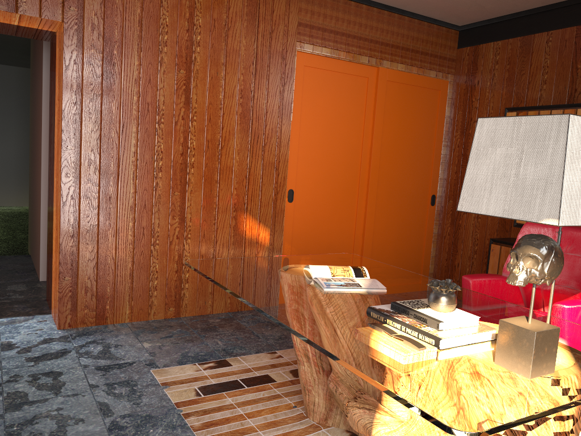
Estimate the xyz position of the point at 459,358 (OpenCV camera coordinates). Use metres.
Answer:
(0.52, 0.43, 1.56)

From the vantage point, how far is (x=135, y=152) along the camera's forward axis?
340cm

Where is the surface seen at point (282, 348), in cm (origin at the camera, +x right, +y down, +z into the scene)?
(-5, 84, 325)

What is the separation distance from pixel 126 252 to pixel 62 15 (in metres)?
1.55

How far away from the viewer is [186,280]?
371 centimetres

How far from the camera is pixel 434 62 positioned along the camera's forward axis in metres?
4.68

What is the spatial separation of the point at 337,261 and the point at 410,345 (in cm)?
143

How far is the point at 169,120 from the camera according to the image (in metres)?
3.49

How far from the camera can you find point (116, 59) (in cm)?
326

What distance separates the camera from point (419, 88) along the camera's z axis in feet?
15.3

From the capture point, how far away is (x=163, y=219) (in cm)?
356

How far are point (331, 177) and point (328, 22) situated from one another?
1249mm

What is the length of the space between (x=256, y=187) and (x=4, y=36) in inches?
198

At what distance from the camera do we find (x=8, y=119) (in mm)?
9383

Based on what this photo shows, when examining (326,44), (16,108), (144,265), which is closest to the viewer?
(144,265)

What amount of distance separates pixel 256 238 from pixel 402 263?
1634 mm

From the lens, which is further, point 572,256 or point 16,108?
point 16,108

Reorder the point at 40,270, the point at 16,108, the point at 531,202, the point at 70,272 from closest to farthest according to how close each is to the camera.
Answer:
1. the point at 531,202
2. the point at 70,272
3. the point at 40,270
4. the point at 16,108

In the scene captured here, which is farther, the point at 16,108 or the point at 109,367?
the point at 16,108

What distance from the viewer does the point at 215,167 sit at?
12.2 ft

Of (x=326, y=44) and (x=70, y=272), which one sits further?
(x=326, y=44)

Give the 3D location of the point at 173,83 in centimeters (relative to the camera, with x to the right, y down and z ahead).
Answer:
(-81, -93, 347)

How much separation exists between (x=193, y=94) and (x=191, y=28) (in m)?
0.45
